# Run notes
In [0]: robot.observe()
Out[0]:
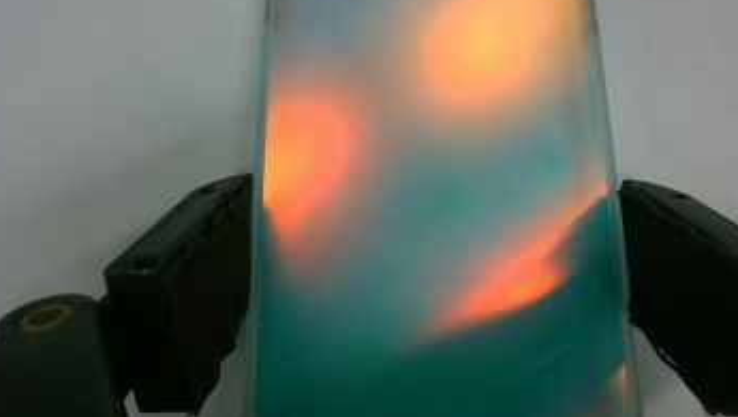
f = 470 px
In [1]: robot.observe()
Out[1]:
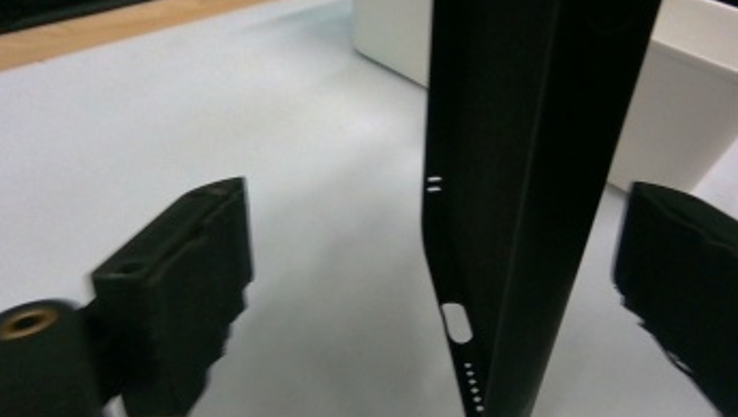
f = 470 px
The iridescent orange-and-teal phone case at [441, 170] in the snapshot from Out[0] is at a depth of 8.6 centimeters.
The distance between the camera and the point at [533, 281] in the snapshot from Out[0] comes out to 8.2 centimeters.
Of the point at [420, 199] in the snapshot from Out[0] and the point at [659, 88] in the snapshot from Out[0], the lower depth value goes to the point at [420, 199] in the snapshot from Out[0].
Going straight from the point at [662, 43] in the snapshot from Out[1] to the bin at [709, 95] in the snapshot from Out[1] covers 3.4 centimeters.
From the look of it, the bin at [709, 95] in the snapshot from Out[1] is 21.5 centimeters from the camera.
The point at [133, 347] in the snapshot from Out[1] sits 6.6 centimeters from the camera.
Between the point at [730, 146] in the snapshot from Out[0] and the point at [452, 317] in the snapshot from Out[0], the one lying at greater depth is the point at [730, 146] in the snapshot from Out[0].
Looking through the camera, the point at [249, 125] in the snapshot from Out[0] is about 9.4 centimeters away.
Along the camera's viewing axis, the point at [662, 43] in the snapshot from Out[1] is 21.7 centimeters out.
